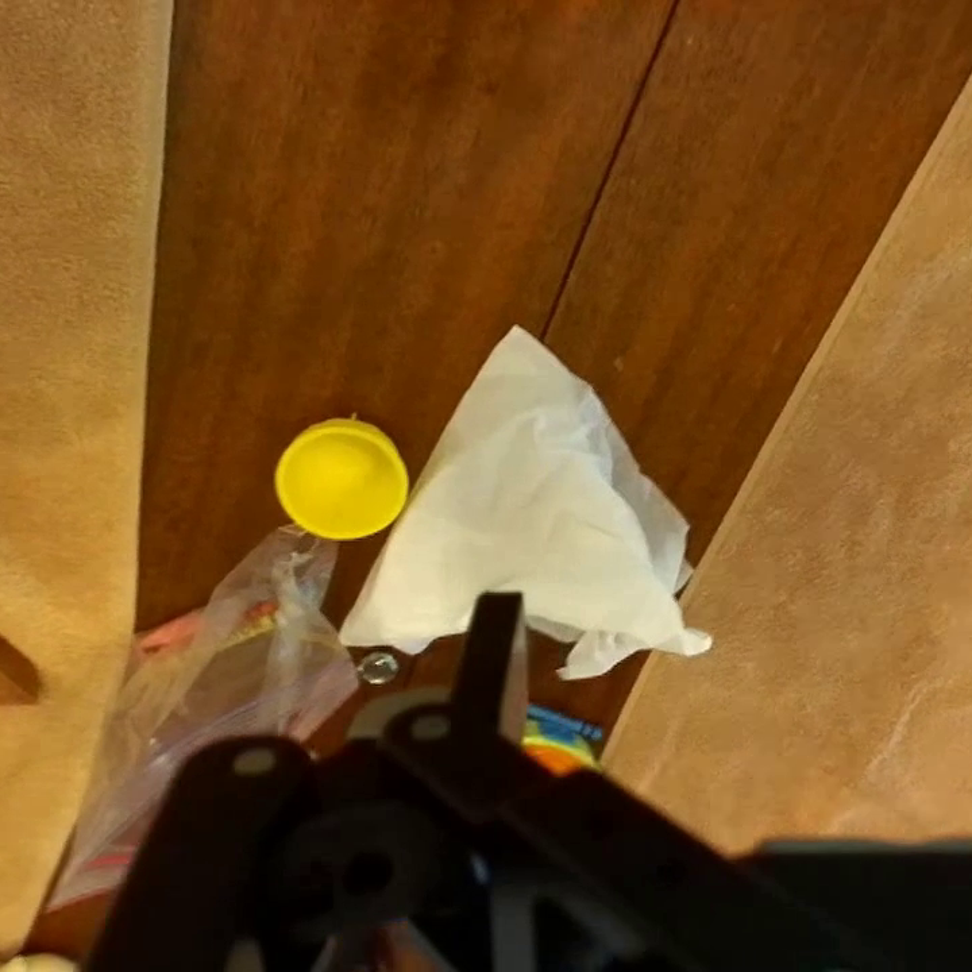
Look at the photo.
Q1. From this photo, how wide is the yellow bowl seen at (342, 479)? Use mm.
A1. 61 millimeters or so.

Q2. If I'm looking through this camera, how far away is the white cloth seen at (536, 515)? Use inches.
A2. Somewhere near 20 inches.

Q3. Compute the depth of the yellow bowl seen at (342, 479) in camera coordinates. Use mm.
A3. Its depth is about 476 millimeters.

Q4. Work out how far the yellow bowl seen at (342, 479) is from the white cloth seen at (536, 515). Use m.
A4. Somewhere around 0.10 meters.

